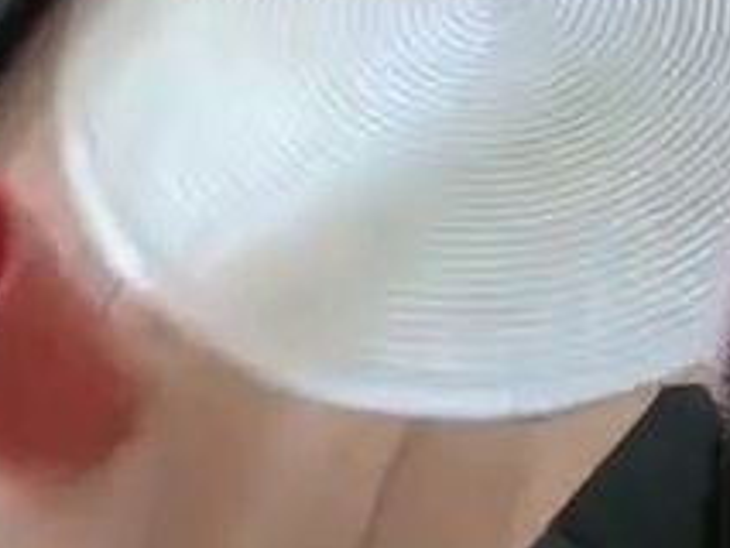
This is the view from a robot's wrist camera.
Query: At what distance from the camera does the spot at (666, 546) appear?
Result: I'd say 6.9 centimetres.
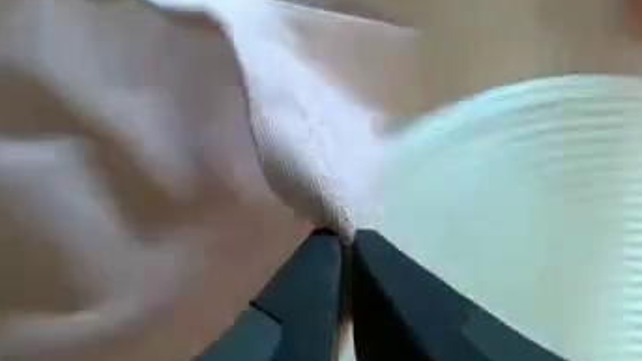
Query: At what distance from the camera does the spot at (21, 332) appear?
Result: I'd say 18.7 centimetres.
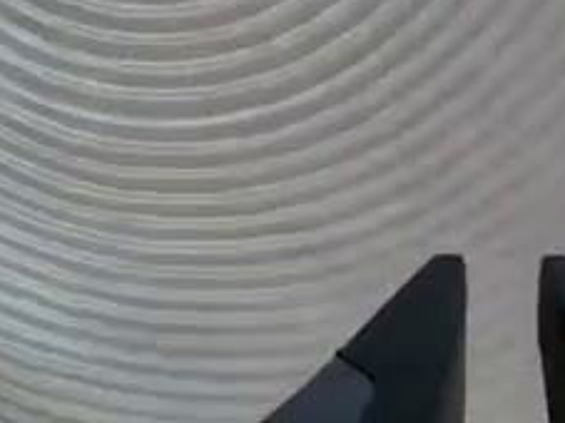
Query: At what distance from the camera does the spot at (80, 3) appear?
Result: I'd say 17.8 centimetres.
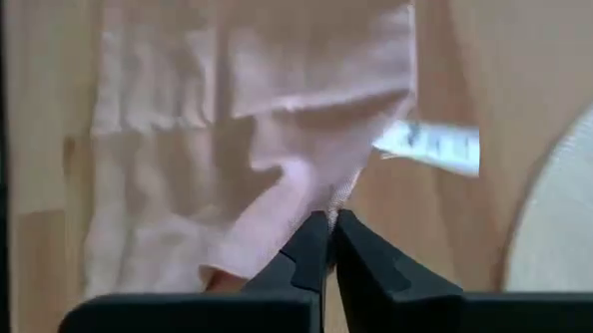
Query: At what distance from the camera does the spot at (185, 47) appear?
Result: I'd say 23.5 centimetres.
